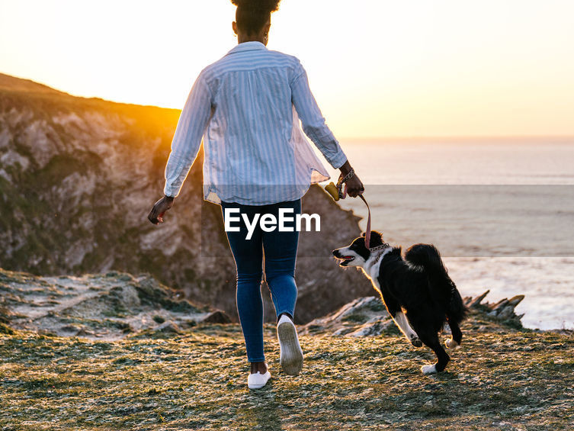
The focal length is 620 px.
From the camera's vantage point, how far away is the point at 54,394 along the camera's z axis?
224 inches

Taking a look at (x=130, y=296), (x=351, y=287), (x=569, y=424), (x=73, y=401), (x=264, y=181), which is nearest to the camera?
(x=569, y=424)

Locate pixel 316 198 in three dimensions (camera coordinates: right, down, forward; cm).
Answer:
(151, -84, 3101)

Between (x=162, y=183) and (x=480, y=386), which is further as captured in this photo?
(x=162, y=183)

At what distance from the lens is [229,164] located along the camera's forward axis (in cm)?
467

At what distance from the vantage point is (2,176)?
3216cm

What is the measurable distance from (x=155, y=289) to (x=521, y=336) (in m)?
7.83

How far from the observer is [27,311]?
32.7 ft

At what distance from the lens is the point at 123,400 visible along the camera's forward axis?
5354 mm

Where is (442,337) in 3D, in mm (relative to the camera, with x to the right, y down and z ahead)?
(1675, 1313, 6556)

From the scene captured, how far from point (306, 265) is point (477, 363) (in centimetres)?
2411

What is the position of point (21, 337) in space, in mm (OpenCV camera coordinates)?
(-3228, 1497, 7969)

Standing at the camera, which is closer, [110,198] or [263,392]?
[263,392]

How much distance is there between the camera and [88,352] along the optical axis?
7.37 meters

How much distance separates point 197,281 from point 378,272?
2569 cm

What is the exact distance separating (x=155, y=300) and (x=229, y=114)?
7.78 metres

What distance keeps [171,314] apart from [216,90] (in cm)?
699

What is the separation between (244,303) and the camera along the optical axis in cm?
497

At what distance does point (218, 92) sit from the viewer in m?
4.71

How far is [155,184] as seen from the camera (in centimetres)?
3341

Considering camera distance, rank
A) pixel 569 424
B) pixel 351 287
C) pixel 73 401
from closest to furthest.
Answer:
1. pixel 569 424
2. pixel 73 401
3. pixel 351 287

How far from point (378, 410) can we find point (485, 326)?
9.83 feet

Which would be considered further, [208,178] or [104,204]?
[104,204]
